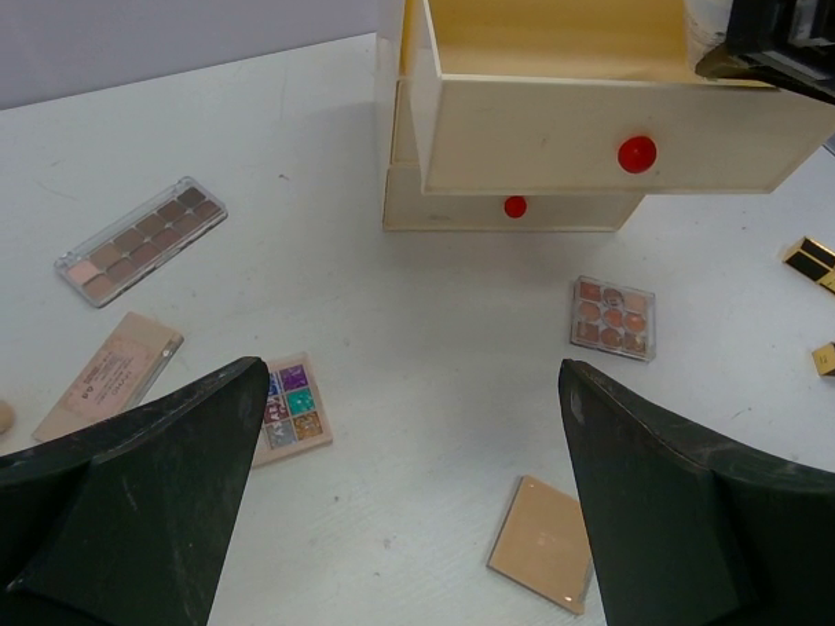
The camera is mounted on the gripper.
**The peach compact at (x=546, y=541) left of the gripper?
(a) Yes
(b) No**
(b)

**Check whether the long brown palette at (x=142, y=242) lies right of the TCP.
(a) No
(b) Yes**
(a)

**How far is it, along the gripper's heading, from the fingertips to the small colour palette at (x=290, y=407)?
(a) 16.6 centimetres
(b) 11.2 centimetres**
(b)

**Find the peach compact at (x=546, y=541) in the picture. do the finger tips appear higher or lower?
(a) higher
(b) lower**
(a)

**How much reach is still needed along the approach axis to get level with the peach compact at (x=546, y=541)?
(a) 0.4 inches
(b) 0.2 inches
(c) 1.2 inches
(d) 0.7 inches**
(c)

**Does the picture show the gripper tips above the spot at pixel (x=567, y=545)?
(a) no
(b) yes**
(b)

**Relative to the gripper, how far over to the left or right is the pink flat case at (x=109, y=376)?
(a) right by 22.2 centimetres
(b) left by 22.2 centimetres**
(b)

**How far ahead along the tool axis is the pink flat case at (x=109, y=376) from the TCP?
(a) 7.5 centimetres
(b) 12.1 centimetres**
(b)

